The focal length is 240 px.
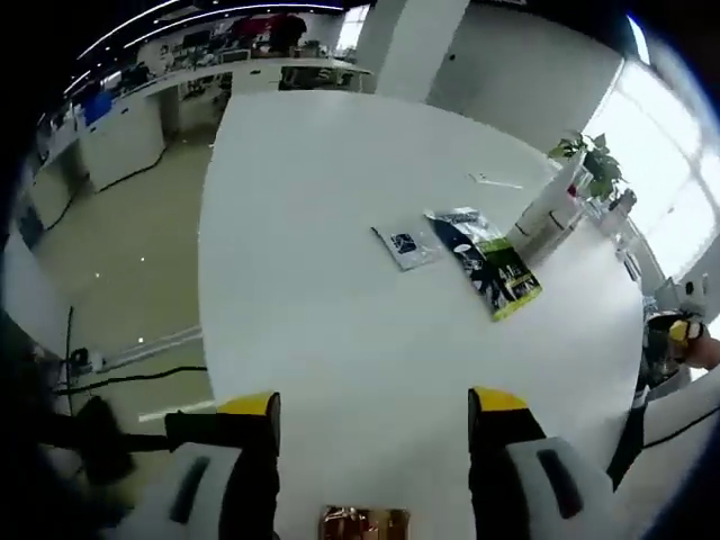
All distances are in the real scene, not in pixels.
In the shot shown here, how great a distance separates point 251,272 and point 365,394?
138 mm

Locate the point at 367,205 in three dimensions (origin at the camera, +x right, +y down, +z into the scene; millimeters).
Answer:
(-4, -94, 271)

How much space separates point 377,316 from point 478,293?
11.8cm

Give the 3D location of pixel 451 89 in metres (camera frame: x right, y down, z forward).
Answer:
(1.104, -2.653, 2.266)

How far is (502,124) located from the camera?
197.5 centimetres

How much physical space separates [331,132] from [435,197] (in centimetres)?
24.3

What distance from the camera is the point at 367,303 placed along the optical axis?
20.0 centimetres

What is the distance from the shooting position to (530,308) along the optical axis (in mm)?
243

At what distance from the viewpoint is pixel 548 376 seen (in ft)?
0.644

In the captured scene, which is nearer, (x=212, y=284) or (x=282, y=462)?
(x=282, y=462)

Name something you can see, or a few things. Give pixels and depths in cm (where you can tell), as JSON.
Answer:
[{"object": "white table", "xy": [326, 169], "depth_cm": 29.9}, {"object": "potted green plant", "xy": [591, 167]}]

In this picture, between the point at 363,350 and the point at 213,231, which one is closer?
the point at 363,350

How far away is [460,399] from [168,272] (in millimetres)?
1344

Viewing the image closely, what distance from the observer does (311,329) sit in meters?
0.176

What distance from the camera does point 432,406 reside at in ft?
0.531

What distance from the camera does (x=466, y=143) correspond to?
0.545 metres

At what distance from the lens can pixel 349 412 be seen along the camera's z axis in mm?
149
